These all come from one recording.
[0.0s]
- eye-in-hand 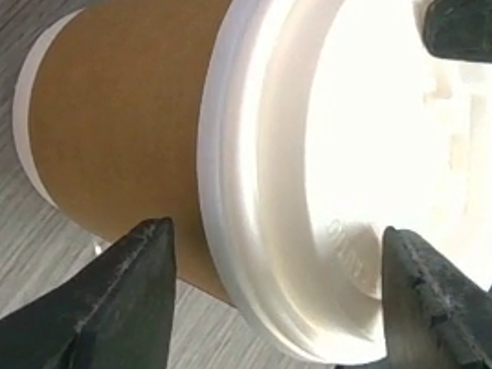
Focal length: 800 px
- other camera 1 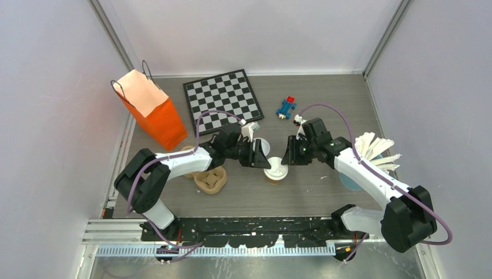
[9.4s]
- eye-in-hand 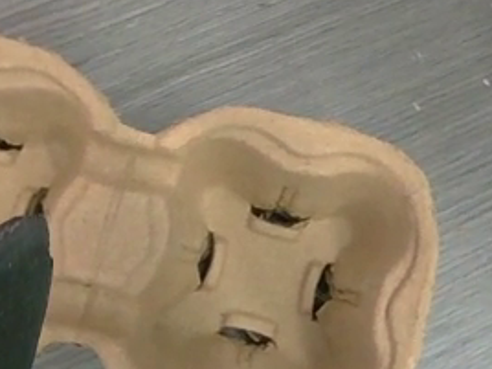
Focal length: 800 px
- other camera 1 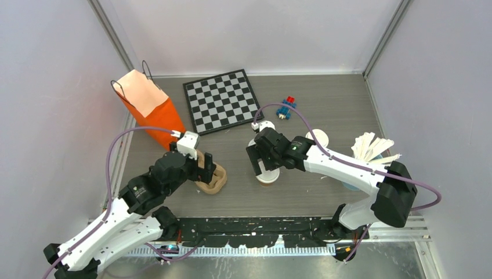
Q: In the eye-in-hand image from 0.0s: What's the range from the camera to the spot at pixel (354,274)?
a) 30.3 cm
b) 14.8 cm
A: b
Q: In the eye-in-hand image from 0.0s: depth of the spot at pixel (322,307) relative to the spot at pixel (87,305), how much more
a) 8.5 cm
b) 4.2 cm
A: b
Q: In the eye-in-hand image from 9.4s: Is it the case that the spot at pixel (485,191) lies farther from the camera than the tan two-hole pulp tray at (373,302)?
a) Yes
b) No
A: a
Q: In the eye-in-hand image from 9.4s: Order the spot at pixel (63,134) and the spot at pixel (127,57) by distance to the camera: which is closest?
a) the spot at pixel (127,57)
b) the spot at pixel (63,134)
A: b
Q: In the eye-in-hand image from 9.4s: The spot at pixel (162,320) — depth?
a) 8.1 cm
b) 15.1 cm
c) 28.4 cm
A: c
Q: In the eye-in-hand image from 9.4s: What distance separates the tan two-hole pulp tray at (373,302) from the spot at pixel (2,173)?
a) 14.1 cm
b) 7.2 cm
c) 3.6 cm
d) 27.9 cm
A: a
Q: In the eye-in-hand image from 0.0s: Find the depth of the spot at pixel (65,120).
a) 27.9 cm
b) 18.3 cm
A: b
